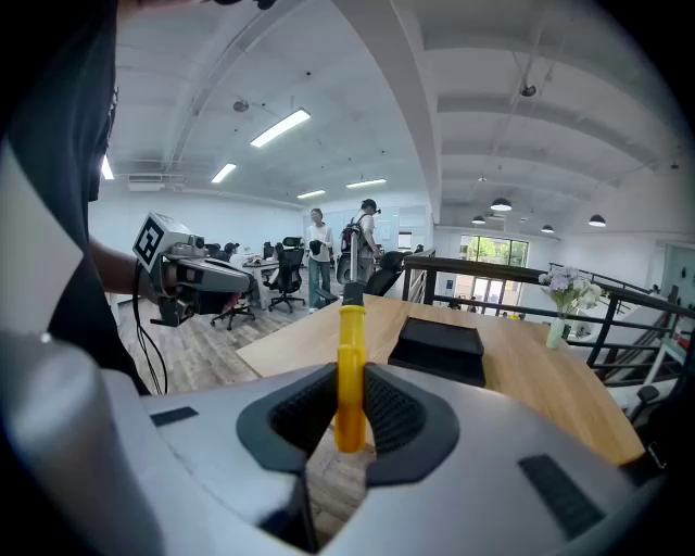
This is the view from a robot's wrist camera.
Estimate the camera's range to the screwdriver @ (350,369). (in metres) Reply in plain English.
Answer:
The distance from the camera to the screwdriver @ (350,369) is 0.10 meters.
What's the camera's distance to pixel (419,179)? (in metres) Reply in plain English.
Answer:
In this image, the depth of pixel (419,179) is roughly 4.42 meters.
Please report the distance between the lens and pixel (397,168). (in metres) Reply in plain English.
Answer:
The depth of pixel (397,168) is 4.24 meters.
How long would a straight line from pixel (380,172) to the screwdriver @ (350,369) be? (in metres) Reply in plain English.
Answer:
The screwdriver @ (350,369) lies at a distance from pixel (380,172) of about 5.72 meters.
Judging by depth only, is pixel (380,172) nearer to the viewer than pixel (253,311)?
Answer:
No.
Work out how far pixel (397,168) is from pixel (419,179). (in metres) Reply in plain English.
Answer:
The straight-line distance between pixel (397,168) and pixel (419,179) is 0.79 meters.
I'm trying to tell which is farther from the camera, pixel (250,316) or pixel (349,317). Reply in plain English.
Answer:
Checking pixel (250,316) against pixel (349,317), the farther from the camera turns out to be pixel (250,316).
